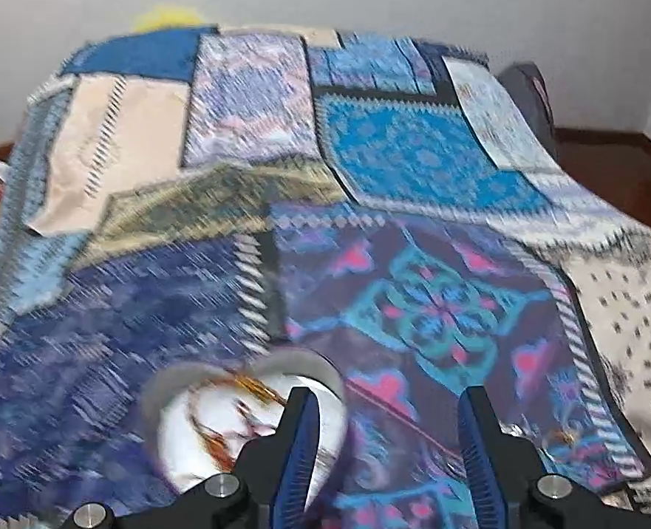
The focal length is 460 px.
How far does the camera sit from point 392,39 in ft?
2.395

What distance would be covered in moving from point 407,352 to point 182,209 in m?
0.231

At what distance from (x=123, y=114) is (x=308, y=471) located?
21.80 inches

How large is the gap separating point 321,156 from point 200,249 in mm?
273

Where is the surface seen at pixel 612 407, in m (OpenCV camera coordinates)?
(0.182, 0.092, 0.240)

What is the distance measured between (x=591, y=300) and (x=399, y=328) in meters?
0.147

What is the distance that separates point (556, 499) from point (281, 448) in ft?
0.185

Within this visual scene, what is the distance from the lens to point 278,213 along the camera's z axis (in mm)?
330

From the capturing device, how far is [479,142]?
597 millimetres

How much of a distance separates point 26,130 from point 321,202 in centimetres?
42.9

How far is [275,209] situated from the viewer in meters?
0.339

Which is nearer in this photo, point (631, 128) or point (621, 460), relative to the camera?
point (621, 460)

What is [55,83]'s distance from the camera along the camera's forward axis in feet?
1.703

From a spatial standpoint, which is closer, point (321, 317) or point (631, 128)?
point (321, 317)

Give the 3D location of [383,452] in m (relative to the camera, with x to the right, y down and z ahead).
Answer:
(0.028, 0.096, 0.216)

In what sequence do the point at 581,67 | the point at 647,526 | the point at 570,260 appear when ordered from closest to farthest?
the point at 647,526 < the point at 570,260 < the point at 581,67

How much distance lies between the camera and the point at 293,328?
0.843 ft

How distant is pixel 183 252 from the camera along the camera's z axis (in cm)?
28.6

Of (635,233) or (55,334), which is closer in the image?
(55,334)

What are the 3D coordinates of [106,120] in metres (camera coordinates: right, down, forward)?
(-0.283, -0.182, 0.510)

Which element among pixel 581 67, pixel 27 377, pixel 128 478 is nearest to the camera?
pixel 128 478

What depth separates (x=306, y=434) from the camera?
105mm

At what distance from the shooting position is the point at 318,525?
0.183m
